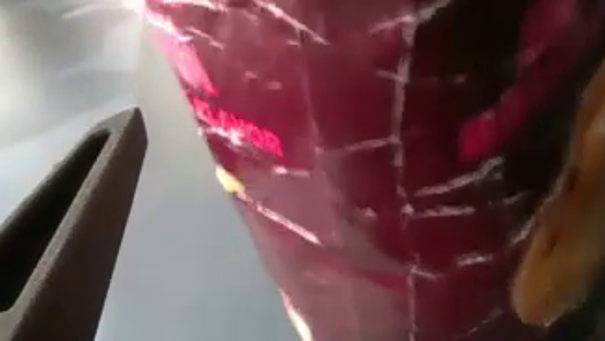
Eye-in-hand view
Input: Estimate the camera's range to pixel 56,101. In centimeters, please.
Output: 28.4cm
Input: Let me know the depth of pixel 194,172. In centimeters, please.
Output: 23.8cm
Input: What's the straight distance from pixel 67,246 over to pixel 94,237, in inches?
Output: 0.4in
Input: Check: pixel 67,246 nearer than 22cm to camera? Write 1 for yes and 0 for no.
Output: 1
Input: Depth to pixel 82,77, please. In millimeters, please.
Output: 295mm
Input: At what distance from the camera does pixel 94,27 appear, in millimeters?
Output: 324mm
